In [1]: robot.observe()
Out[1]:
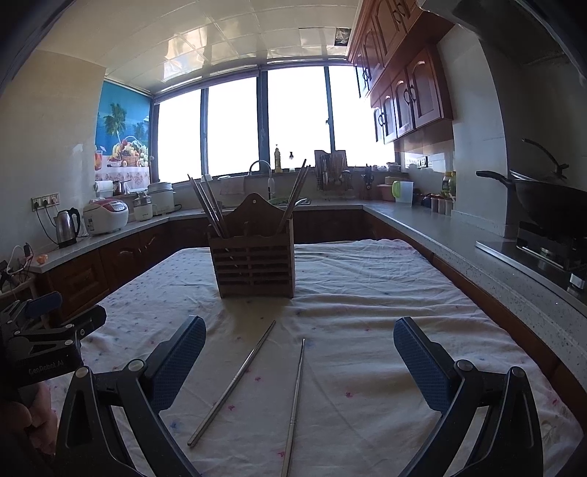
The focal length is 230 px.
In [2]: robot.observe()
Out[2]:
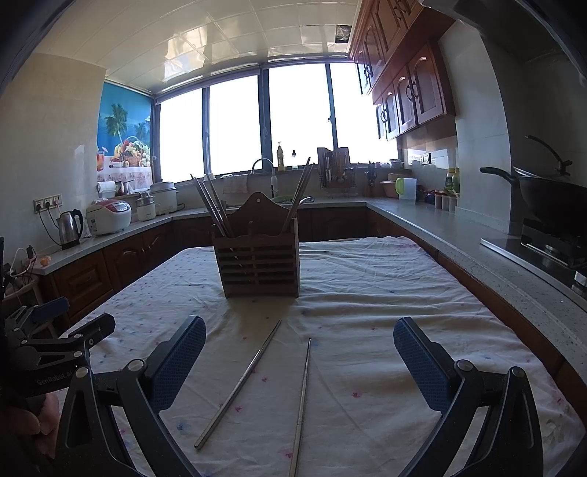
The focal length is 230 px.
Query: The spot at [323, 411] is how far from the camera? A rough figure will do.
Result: ~0.17 m
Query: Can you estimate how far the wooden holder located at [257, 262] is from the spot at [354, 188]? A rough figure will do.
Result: ~1.54 m
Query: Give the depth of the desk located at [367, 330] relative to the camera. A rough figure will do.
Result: ~0.28 m
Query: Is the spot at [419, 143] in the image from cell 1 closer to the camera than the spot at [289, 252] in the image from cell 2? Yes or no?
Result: No
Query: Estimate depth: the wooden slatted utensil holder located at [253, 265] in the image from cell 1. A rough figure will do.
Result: ~0.38 m
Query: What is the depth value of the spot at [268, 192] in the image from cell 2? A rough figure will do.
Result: ~1.92 m
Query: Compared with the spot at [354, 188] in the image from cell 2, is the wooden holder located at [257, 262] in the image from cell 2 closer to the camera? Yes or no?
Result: Yes
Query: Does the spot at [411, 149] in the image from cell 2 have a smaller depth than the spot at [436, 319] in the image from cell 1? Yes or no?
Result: No
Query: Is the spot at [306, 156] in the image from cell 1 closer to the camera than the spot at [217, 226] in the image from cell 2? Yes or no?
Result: No
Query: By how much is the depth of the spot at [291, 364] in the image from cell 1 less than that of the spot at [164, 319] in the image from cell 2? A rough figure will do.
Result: 0.09 m
